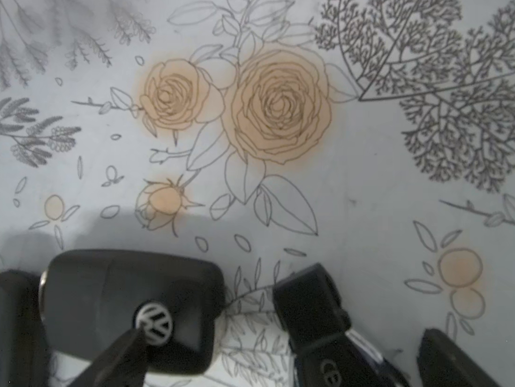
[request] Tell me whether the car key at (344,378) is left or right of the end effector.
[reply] The car key at (344,378) is positioned to the gripper's right.
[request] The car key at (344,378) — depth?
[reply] The distance between the lens and the car key at (344,378) is 0.090 m.
